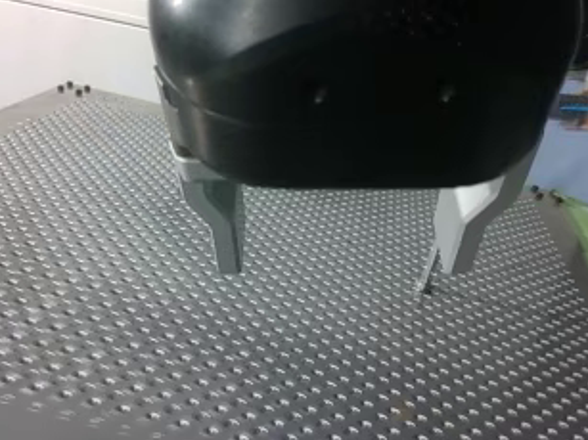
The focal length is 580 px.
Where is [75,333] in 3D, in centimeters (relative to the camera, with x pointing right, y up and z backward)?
(-16.4, -8.6, -43.6)

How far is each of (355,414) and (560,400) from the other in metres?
0.177

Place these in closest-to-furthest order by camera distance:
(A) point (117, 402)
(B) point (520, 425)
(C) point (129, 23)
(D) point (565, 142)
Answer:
(A) point (117, 402)
(B) point (520, 425)
(D) point (565, 142)
(C) point (129, 23)

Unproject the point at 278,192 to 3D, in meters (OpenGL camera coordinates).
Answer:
(-0.019, 0.035, -0.735)

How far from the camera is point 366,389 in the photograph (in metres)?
0.437

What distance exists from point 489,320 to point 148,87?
3.625 ft

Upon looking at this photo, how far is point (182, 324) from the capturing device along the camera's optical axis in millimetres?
467

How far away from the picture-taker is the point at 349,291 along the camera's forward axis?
1.821ft

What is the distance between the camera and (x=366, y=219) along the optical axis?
28.06 inches

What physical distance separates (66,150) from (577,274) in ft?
2.089

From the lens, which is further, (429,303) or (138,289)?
(429,303)

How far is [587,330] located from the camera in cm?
56.8

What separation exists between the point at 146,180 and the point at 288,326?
0.989 feet

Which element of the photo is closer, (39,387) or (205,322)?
(39,387)

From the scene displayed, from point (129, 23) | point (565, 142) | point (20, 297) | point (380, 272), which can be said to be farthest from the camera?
point (129, 23)

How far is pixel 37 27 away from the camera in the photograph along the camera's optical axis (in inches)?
55.66

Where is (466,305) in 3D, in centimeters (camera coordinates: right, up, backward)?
(17.0, -8.4, -57.1)

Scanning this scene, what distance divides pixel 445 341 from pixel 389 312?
5.6 centimetres

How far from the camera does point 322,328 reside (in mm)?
495

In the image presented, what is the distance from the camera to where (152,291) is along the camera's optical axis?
0.498 m

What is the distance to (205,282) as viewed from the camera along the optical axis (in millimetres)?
527

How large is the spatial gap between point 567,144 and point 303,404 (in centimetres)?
95.6

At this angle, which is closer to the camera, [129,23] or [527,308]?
[527,308]
